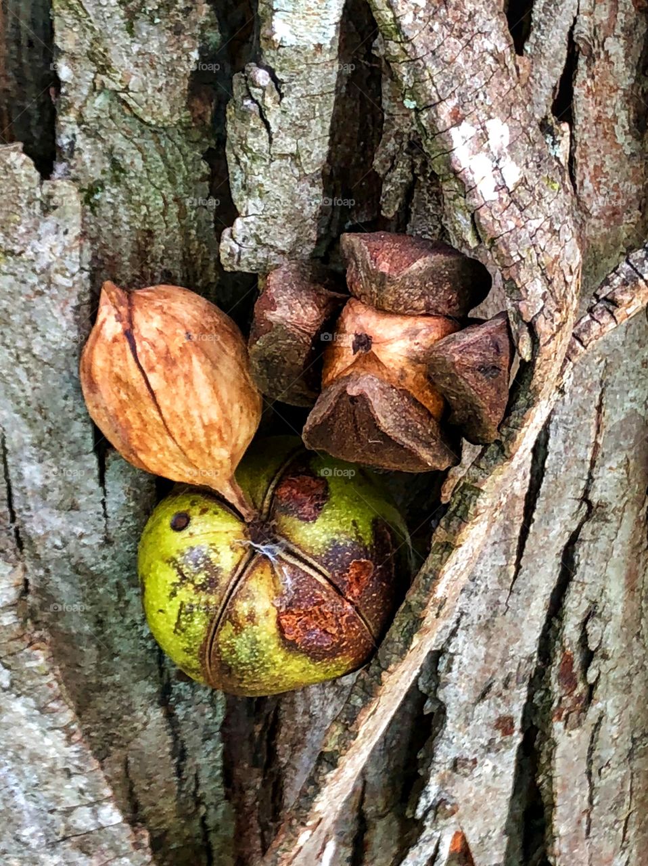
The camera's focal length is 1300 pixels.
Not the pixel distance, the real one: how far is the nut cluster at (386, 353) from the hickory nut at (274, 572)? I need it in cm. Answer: 3.8 centimetres
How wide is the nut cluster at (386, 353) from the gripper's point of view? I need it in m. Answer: 0.037 metres
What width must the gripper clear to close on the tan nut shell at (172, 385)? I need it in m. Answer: 0.025 metres
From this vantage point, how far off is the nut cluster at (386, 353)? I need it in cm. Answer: 18.2 centimetres
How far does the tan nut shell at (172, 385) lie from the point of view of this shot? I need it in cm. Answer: 18.9 centimetres
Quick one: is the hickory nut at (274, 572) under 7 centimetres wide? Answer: yes
